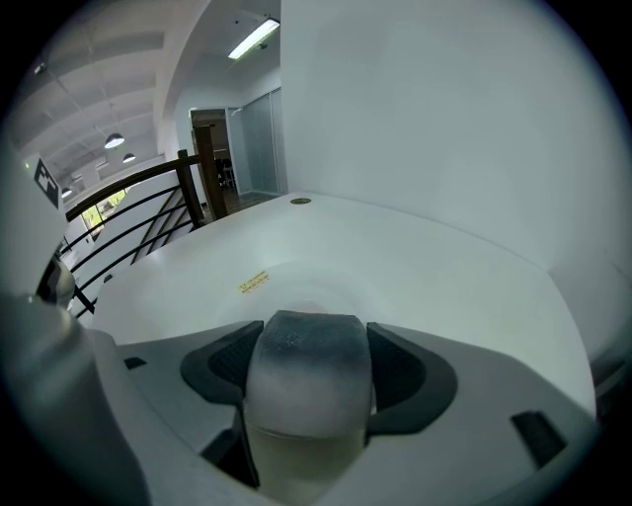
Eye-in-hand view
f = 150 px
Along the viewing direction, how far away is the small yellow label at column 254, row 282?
Its depth is about 6.8 in.

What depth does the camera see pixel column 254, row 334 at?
Close to 3.1 in.

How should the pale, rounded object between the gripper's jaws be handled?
Hold it with a gentle, steady grip so it isn't crushed or dropped.

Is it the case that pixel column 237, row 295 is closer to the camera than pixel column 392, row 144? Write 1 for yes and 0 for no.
1

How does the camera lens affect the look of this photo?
The wide-angle lens makes the scene look curved and leaves the corners dark.

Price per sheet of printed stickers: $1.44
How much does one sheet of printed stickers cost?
$1.44 per sheet

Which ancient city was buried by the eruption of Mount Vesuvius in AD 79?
Pompeii was buried by that eruption.

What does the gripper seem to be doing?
It seems to be holding a pale, rounded object over or near a white table.

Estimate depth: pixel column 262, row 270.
I'd estimate 7.7 in.

